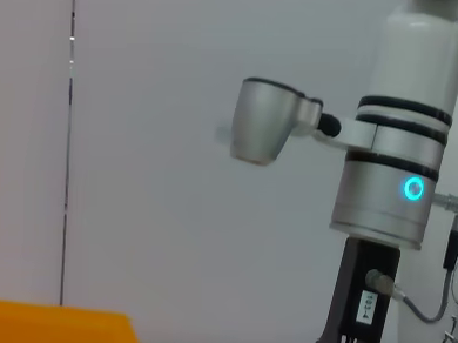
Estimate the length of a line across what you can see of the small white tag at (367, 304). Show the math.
Real size ≈ 2.4 cm
Edge pixels: (363, 323), (370, 291)
Apparent size = √((370 - 363)² + (323 - 291)²) = 33 px
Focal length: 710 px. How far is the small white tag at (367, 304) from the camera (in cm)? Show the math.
Distance from the camera = focal length · real size / apparent size = 710 · 2.4 / 33 = 51.6 cm
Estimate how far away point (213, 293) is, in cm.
83.3
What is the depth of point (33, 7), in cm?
82.6
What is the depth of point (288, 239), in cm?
82.7
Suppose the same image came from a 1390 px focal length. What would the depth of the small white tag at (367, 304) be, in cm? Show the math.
Distance from the camera = focal length · real size / apparent size = 1390 · 2.4 / 33 = 101.1 cm
